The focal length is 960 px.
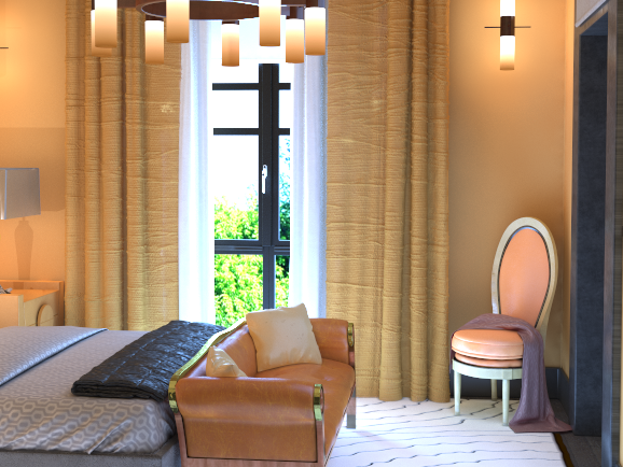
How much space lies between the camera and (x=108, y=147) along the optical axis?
6000mm

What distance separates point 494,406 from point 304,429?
2254mm

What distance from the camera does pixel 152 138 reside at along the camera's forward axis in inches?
238

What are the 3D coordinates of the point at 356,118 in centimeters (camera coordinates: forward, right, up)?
(586, 28, 71)

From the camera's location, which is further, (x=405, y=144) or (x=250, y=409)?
(x=405, y=144)

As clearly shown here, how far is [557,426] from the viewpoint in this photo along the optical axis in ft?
17.3

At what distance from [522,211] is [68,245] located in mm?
2865

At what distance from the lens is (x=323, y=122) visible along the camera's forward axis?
598 cm

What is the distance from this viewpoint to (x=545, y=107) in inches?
230

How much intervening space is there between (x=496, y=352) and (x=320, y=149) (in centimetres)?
165

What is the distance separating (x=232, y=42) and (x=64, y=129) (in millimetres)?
2075

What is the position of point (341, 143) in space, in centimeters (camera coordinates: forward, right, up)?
(588, 18, 56)

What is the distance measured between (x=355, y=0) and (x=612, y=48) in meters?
2.12

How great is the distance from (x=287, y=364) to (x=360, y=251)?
1.15 meters

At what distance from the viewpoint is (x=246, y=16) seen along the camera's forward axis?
441 centimetres

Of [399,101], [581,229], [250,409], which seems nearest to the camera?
[250,409]

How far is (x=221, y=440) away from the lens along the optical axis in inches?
153

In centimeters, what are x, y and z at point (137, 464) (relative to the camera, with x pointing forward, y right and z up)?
(377, -67, -89)

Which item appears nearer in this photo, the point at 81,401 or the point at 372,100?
the point at 81,401

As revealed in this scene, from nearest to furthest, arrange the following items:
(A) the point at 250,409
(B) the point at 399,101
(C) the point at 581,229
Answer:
(A) the point at 250,409 → (C) the point at 581,229 → (B) the point at 399,101

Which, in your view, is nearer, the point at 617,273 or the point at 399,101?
the point at 617,273

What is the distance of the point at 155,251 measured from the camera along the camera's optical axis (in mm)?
6100

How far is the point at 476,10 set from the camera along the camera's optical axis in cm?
586
